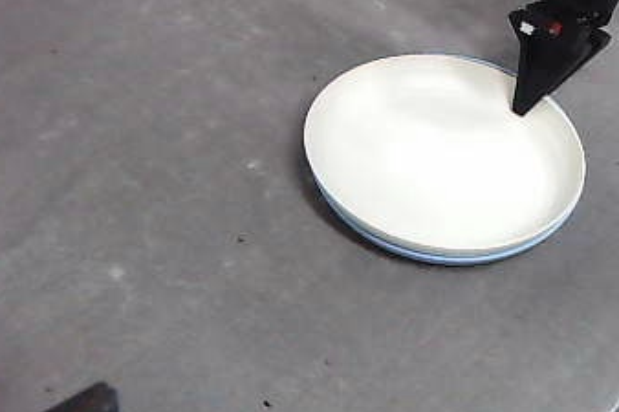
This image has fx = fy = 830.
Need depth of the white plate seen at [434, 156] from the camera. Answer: 0.613 metres
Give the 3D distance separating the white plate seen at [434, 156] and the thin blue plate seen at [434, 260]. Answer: 0.092 metres
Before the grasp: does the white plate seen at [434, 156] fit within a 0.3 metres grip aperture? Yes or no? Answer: yes
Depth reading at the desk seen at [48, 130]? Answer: 0.604 metres
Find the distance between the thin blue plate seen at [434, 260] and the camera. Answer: 0.557 metres
